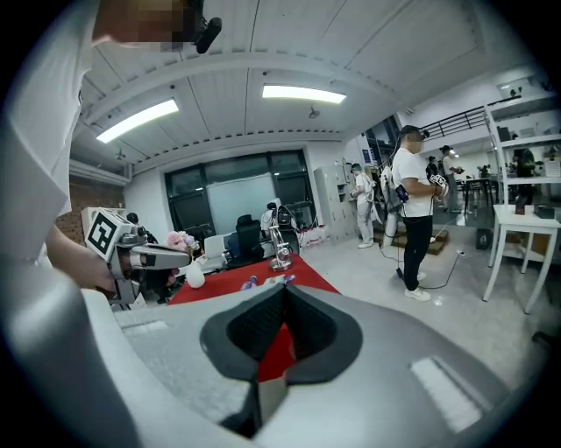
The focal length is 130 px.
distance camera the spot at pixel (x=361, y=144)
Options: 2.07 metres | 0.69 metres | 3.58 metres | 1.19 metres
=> 3.58 metres
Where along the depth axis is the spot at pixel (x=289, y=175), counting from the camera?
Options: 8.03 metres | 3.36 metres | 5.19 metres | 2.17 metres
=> 3.36 metres
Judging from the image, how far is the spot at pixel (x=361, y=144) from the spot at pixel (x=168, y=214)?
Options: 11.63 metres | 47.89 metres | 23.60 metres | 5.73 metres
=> 5.73 metres
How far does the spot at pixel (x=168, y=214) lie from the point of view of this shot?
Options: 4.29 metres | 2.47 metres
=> 2.47 metres
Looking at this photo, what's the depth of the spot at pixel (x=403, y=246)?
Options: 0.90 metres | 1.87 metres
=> 1.87 metres
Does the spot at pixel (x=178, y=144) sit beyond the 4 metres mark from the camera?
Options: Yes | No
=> No
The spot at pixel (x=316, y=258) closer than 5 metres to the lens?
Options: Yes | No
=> Yes
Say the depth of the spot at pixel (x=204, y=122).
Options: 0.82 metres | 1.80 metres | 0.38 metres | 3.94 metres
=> 1.80 metres
